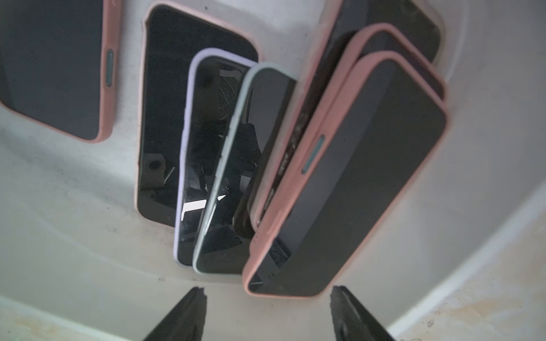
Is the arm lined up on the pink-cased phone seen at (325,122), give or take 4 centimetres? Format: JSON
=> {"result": false}
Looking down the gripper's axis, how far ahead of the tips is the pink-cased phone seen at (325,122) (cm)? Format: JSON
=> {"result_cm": 4.0}
